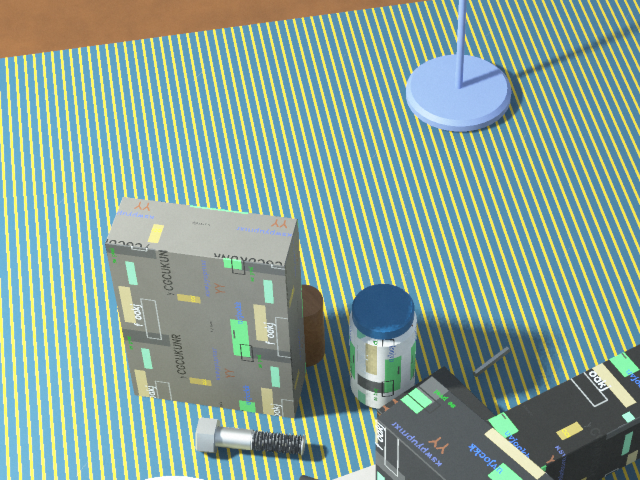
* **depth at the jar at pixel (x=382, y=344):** 4.6ft
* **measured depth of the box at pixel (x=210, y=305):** 4.5ft
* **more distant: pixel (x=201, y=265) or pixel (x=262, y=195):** Pixel (x=262, y=195)
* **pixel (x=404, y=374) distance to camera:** 4.8ft
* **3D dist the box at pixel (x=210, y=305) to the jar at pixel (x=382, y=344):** 0.5ft
